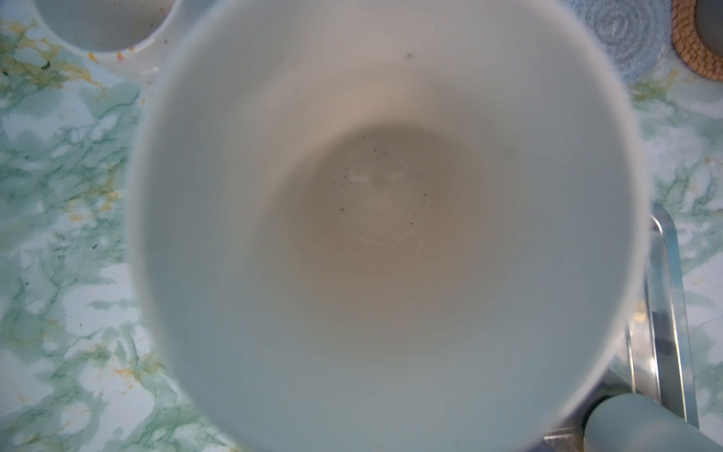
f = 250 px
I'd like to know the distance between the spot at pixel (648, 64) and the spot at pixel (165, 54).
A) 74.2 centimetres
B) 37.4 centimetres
B
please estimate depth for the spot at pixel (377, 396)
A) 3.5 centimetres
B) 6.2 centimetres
B
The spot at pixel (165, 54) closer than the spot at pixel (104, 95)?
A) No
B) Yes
B
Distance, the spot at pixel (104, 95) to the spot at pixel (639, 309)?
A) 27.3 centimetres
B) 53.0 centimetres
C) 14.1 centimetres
B
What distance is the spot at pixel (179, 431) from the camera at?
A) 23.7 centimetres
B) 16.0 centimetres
A
